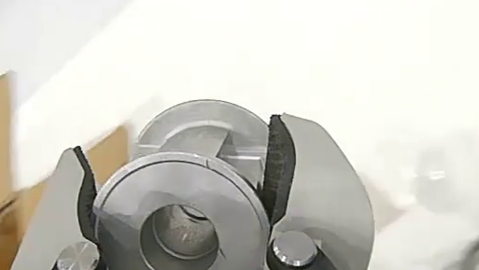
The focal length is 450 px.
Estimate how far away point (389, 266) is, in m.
0.321
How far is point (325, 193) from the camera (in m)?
0.095
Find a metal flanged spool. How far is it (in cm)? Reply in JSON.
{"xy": [181, 218], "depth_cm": 11.3}
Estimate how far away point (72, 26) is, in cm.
195.9
